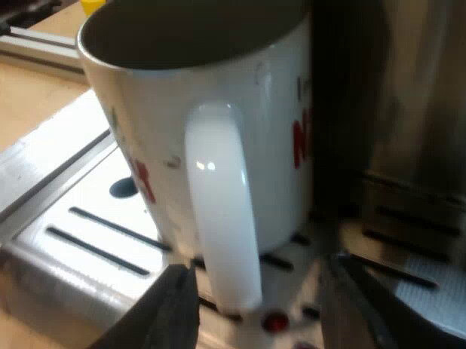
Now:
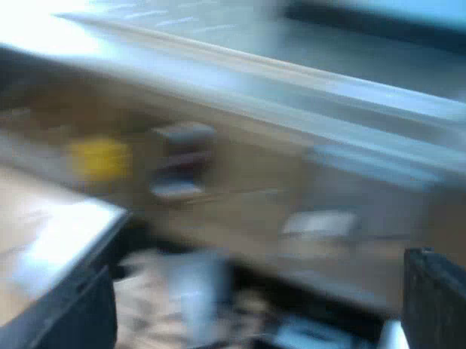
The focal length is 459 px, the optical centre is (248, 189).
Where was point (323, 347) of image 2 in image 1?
out of view
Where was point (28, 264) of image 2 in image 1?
[12, 169]
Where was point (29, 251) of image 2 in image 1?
[19, 153]
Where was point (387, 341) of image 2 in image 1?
out of view
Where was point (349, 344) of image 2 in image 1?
out of view
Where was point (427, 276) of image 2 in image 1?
on the gripper
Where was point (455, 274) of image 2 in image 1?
on the gripper
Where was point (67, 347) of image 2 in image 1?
on the gripper
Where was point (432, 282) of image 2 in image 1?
on the gripper
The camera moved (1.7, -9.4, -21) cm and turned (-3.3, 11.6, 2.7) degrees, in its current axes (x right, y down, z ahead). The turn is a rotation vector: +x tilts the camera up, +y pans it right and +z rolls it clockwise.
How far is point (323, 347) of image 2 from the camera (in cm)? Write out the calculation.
Same point in image 1: out of view, so can't triangulate
Estimated depth ≈ 39.6 cm
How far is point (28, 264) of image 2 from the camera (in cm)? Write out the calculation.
Same point in image 1: (12, 169)
Lens distortion: small
Without the rotation = (12, 169) rotated by (3.3, -11.6, -2.7) degrees = (-124, 153)
Parallax in x = -124 - 28 = -152 px
Pixels from centre = -124 - 248 = -372 px
Depth = (focal length * move right - pixels from centre * move ahead) / parallax = (459 * 1.7 - (-372) * (-21)) / (-152) = (780.3 - 7812) / (-152) = -7031.7 / (-152) = 46.3 cm
